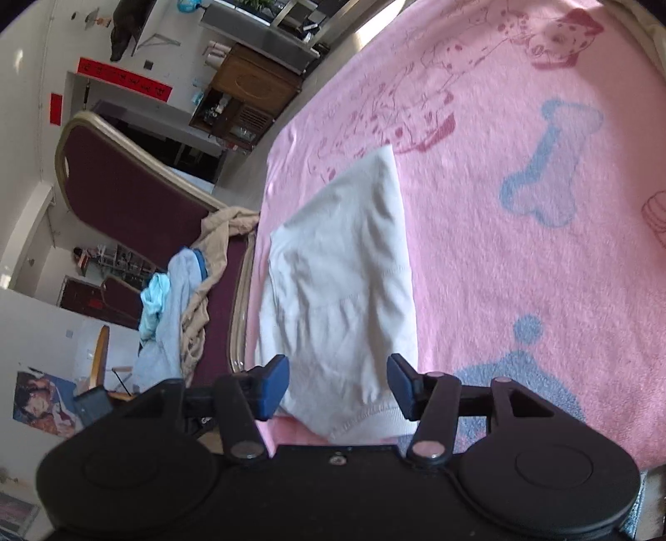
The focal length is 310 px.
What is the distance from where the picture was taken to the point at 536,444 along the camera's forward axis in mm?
51

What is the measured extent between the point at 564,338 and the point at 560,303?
0.067 ft

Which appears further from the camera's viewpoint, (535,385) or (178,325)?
(178,325)

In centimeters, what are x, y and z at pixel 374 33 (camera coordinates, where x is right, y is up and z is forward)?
(20.5, 147.6, 134.1)

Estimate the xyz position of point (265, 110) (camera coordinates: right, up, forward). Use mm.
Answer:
(-576, 1379, 2089)

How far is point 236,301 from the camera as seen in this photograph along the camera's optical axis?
0.485m

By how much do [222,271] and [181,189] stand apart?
0.203m

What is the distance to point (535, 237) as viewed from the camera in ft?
0.538

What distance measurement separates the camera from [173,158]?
11.849 ft

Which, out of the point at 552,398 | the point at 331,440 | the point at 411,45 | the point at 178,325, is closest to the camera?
the point at 552,398

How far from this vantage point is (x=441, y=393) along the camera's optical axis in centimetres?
8.1

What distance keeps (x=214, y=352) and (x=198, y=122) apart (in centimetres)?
248.2

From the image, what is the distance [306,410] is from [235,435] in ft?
0.763

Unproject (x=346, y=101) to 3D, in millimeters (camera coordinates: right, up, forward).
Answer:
(11, 293, 426)

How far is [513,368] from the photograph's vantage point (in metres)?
0.156

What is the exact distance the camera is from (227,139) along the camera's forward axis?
92.23 inches

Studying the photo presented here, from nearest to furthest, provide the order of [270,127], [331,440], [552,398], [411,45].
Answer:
[552,398] → [331,440] → [411,45] → [270,127]

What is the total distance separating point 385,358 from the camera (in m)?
0.219

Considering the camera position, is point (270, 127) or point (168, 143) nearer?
point (270, 127)

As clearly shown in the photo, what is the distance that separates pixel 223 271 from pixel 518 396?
48.2cm

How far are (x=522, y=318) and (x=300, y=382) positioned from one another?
21.3 cm

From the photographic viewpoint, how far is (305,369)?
29.2 cm

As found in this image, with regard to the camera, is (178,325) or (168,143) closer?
(178,325)
